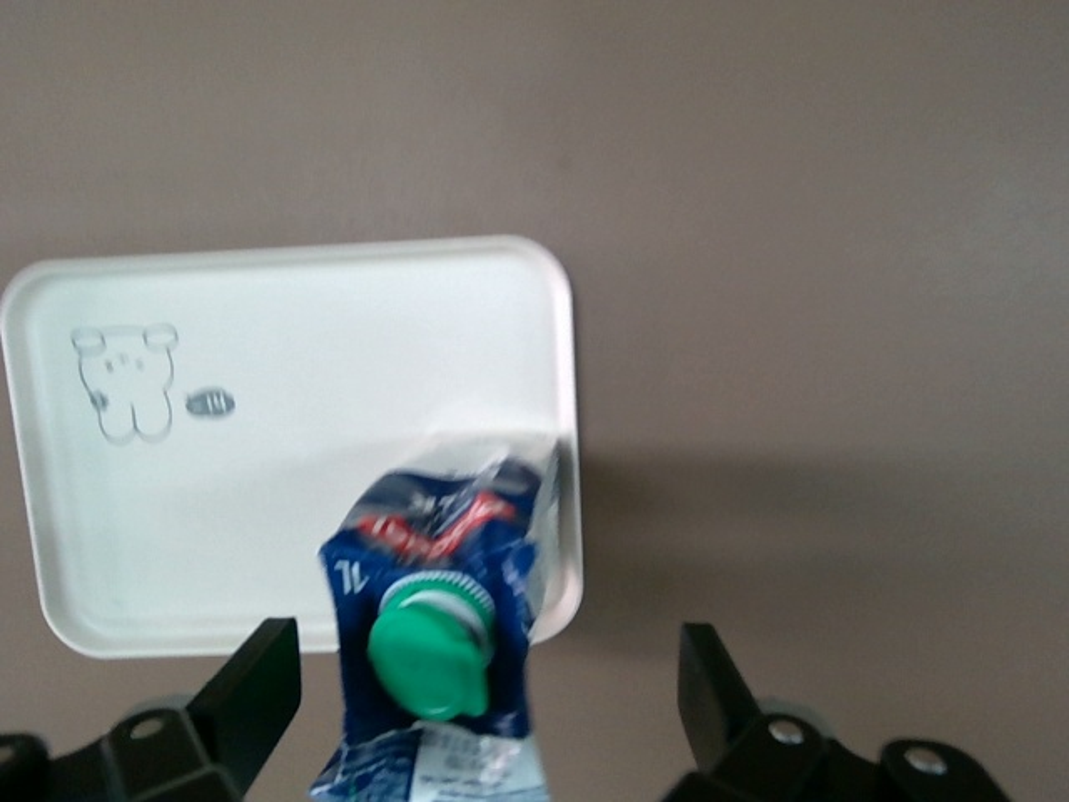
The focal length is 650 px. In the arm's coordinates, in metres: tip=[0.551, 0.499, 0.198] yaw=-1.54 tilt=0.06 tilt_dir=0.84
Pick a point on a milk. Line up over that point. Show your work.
Milk: at (440, 642)
Going straight down, the gripper lands at: (499, 626)
Gap right in the picture ≈ -0.014 m
Gap up in the picture ≈ 0.000 m
Picture right, in the arm's axes = (cos(yaw), sin(yaw)) = (cos(-1.54), sin(-1.54)) = (0.031, -1.000)
Picture up, in the arm's axes = (-sin(yaw), cos(yaw)) = (1.000, 0.031)
Move = gap right × picture right + gap up × picture up = -0.014 × (0.031, -1.000) + 0.000 × (1.000, 0.031) = (0.000, 0.014) m
Goal = tip + move = (0.551, 0.499) + (0.000, 0.014) = (0.551, 0.513) m
Distance to move = √(0.000² + 0.014²) = 0.014 m
Already lined up (within 0.02 m)? 0.014 < 0.02, so yes
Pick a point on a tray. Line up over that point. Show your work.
Tray: at (286, 435)
Going straight down, the gripper lands at: (499, 626)
Gap right in the picture ≈ -0.137 m
Gap up in the picture ≈ 0.029 m
Picture right, in the arm's axes = (cos(yaw), sin(yaw)) = (cos(-1.54), sin(-1.54)) = (0.031, -1.000)
Picture up, in the arm's axes = (-sin(yaw), cos(yaw)) = (1.000, 0.031)
Move = gap right × picture right + gap up × picture up = -0.137 × (0.031, -1.000) + 0.029 × (1.000, 0.031) = (0.025, 0.138) m
Goal = tip + move = (0.551, 0.499) + (0.025, 0.138) = (0.576, 0.637) m
Distance to move = √(0.025² + 0.138²) = 0.140 m
Already lined up (within 0.02 m)? 0.140 ≥ 0.02, so no
